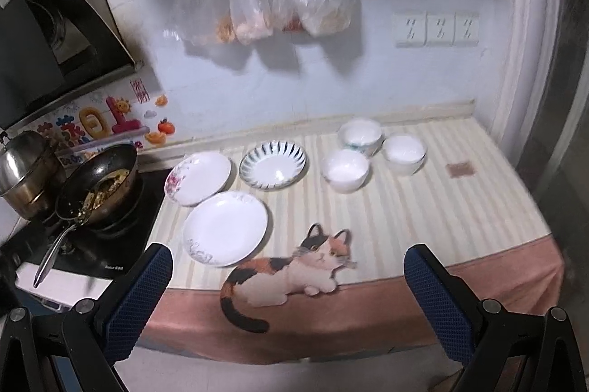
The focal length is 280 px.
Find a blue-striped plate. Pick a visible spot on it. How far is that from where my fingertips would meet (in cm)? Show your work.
Where the fingertips would meet: at (295, 242), depth ≈ 12.9 cm
Blue-striped plate: at (274, 166), depth ≈ 76.4 cm
Ahead = object depth - fingertip depth = 76.4 - 12.9 = 63.5 cm
Right of the fingertips ≈ -5.1 cm
Down from the fingertips ≈ -3.2 cm
Straight-line distance = √(ahead² + right² + down²) = √(63.5² + (-5.1)² + (-3.2)²) = 63.8 cm
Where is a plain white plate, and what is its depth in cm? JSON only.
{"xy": [224, 227], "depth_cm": 64.3}
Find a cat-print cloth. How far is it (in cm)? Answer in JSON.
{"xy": [290, 270], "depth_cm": 53.8}
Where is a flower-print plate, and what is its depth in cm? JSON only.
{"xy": [199, 177], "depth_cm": 78.4}
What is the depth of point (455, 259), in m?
0.468
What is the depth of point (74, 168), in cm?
85.8
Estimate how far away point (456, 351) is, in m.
0.065
